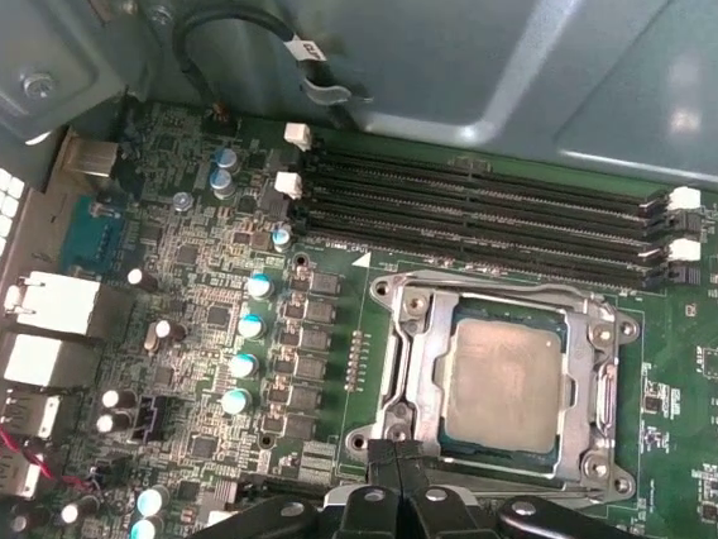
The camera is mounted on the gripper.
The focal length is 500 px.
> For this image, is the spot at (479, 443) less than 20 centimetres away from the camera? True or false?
true
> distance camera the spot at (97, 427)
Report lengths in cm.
About 16.4 centimetres from the camera.
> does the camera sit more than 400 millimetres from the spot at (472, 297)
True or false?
false
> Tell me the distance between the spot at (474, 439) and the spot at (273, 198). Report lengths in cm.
About 11.2 centimetres apart.
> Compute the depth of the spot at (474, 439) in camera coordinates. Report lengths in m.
Roughly 0.170 metres from the viewpoint.
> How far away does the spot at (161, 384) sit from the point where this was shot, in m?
Depth: 0.178 metres.
